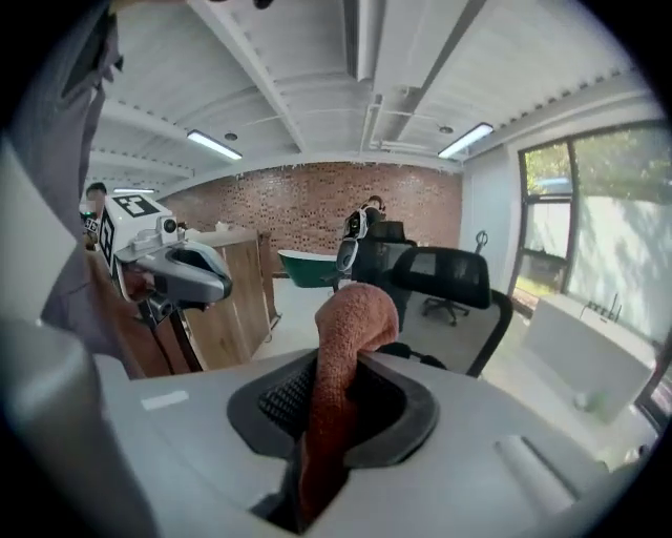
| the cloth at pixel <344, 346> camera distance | 0.09m |
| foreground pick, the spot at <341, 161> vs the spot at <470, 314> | the spot at <470, 314> |
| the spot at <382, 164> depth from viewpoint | 2.81m |
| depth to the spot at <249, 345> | 1.01m |
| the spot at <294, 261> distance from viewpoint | 2.73m |
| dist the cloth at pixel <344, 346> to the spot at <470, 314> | 0.54m |
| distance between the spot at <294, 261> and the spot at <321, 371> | 2.76m |
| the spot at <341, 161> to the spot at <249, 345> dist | 3.39m |
